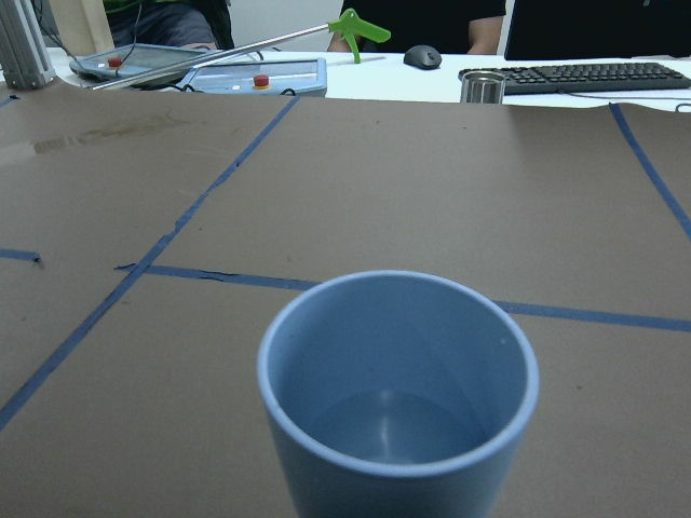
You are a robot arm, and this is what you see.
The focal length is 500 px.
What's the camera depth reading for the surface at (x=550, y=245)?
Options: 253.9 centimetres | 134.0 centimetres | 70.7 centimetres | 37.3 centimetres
37.3 centimetres
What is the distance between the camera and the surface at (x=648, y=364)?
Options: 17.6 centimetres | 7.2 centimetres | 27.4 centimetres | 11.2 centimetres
27.4 centimetres
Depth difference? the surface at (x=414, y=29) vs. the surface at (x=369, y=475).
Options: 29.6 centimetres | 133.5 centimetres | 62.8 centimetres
133.5 centimetres
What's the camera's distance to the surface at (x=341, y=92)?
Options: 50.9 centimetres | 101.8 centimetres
101.8 centimetres
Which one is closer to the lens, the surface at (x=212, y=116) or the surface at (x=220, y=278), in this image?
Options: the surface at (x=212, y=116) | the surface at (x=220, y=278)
the surface at (x=220, y=278)
